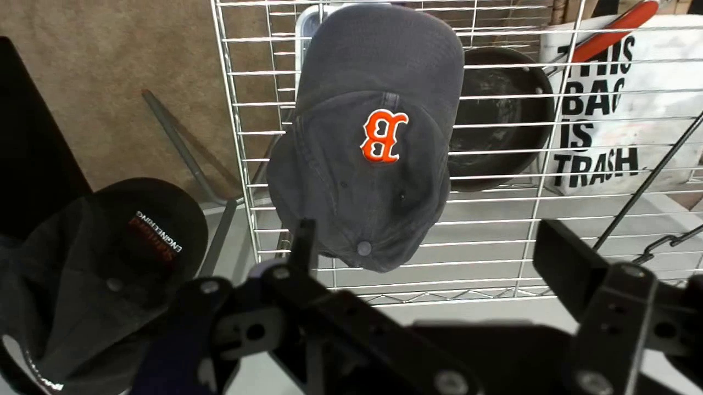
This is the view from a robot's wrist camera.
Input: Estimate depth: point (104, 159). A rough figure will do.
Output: 1.42m
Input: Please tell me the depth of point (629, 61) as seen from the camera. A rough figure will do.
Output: 0.65m
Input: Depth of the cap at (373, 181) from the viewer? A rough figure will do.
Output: 0.38m
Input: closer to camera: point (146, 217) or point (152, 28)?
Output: Point (146, 217)
